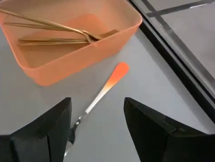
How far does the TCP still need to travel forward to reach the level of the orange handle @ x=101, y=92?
Ignoring sideways offset, the orange handle @ x=101, y=92 is ahead of the fingertips along the gripper's pointing direction by 10.0 centimeters.
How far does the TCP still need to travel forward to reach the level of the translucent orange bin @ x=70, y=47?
Ignoring sideways offset, the translucent orange bin @ x=70, y=47 is ahead of the fingertips along the gripper's pointing direction by 15.5 centimeters.
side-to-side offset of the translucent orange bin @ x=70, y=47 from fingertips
The arm's lateral step to align the jaws with the translucent orange bin @ x=70, y=47 is 3.9 centimeters to the left.
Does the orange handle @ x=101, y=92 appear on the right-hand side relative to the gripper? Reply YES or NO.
YES.
